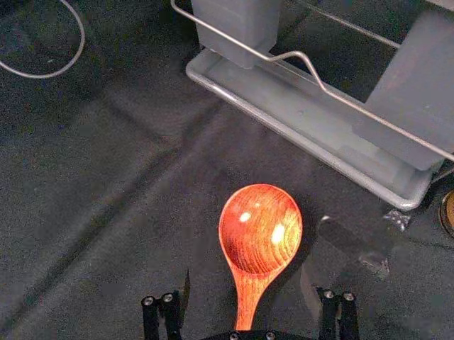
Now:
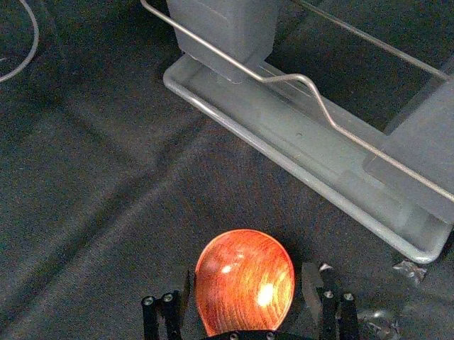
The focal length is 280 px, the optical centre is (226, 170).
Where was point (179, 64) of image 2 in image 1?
[199, 58]
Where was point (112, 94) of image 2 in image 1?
[143, 85]
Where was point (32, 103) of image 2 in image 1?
[76, 94]
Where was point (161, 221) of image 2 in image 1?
[187, 185]
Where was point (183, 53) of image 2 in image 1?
[202, 48]
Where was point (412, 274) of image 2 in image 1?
[399, 221]
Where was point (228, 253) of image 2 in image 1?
[247, 205]
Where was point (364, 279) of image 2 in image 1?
[359, 227]
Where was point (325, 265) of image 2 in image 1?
[326, 216]
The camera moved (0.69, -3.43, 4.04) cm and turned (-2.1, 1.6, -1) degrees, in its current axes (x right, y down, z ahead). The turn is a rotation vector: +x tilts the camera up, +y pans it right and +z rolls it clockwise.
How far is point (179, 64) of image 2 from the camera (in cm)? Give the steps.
In image 1: (199, 58)
Lens distortion: small
Without the rotation = (199, 58) rotated by (2.1, -1.6, 1) degrees = (193, 45)
Shift in y = 45 - 64 = -19 px
Pixels from centre = 45 - 170 = -125 px
Depth = (focal length × move down - pixels from centre × move ahead) / shift = (280 × (-3.43) - (-125) × 4.04) / (-19) = (-960.4 - (-505)) / (-19) = -455.4 / (-19) = 24.0 cm
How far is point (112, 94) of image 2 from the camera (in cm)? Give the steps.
In image 1: (143, 85)
Lens distortion: small
Without the rotation = (143, 85) rotated by (2.1, -1.6, 1) degrees = (135, 71)
Shift in x = 135 - 112 = 23 px
Pixels from centre = 135 - 226 = -91 px
Depth = (focal length × move right - pixels from centre × move ahead) / shift = (280 × 0.69 - (-91) × 4.04) / 23 = (193.2 - (-367.64)) / 23 = 560.84 / 23 = 24.4 cm
